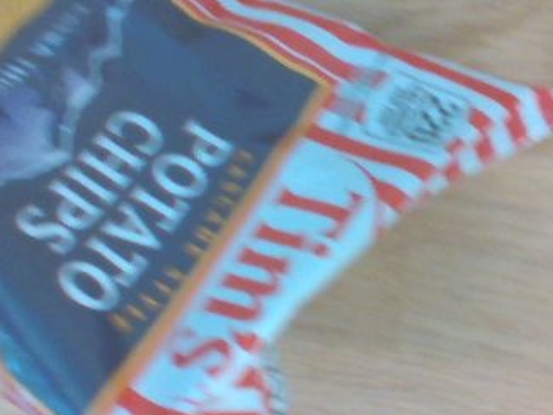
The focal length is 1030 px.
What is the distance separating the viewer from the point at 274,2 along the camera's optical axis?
22.8 centimetres

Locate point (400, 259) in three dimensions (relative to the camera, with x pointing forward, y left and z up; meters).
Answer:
(0.247, -0.030, -0.012)

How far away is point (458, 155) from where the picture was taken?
8.04 inches

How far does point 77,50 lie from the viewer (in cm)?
21.4

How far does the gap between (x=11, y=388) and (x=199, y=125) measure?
0.206 feet

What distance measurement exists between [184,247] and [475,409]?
88 mm

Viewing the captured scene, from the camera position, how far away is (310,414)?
246mm

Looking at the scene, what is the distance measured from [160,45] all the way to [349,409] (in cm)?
9.6

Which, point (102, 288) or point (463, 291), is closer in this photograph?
point (102, 288)

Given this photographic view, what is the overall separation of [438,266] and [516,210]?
0.89 inches

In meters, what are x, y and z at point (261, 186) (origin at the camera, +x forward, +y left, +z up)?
(0.201, 0.003, 0.004)

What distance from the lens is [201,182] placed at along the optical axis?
0.663ft

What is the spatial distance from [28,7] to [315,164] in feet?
0.229

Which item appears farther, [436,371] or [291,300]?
[436,371]

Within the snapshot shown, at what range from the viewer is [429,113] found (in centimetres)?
20.9

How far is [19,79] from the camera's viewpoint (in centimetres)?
20.9

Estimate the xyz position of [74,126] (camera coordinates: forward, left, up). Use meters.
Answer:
(0.205, 0.040, 0.016)

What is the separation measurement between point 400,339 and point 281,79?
7.2 centimetres

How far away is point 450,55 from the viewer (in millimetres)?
252

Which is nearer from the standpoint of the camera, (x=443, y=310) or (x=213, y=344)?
(x=213, y=344)

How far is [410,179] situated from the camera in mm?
199
